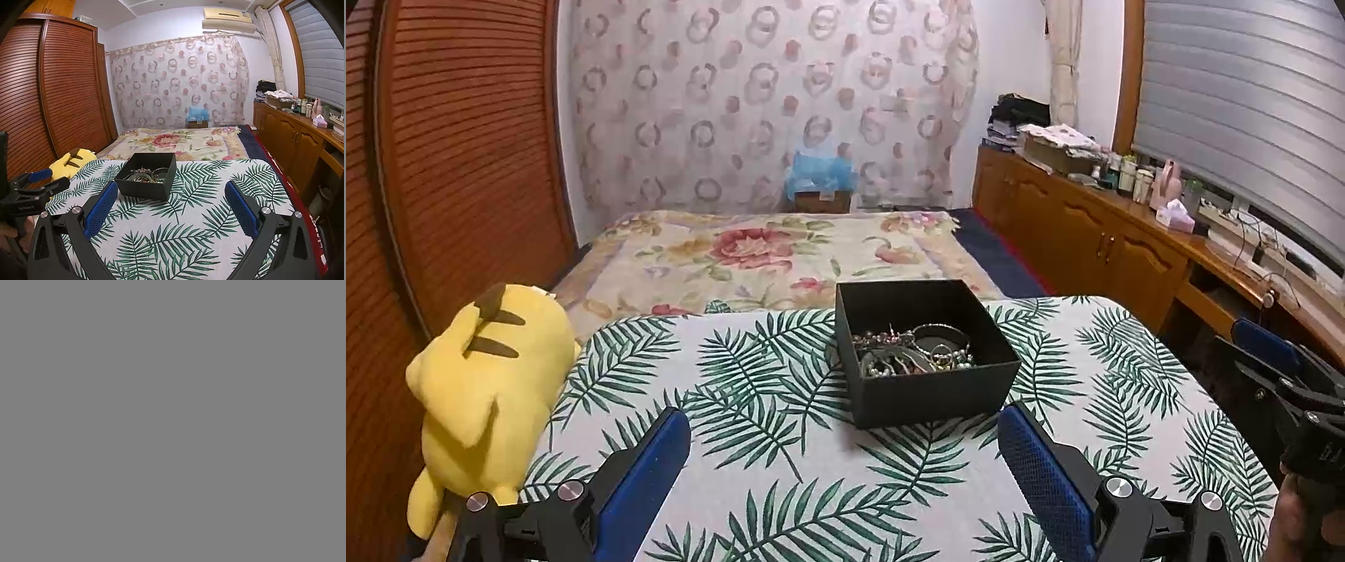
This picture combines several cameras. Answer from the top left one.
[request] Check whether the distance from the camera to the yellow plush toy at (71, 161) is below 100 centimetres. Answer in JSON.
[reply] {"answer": true}
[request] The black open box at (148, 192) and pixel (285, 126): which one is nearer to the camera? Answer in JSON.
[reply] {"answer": "black open box at (148, 192)"}
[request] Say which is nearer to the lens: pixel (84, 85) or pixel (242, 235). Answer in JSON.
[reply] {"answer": "pixel (242, 235)"}
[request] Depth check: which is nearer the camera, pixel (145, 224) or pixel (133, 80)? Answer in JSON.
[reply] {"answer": "pixel (145, 224)"}
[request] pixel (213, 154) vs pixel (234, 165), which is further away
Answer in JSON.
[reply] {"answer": "pixel (213, 154)"}
